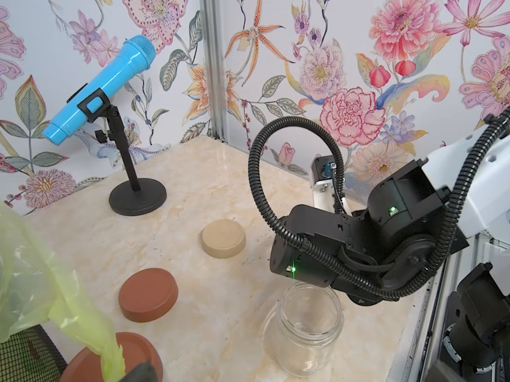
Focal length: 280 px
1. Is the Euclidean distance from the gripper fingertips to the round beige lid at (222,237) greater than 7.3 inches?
Yes
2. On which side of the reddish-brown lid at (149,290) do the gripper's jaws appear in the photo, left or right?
Right
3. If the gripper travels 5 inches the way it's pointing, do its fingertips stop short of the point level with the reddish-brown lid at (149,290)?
Yes
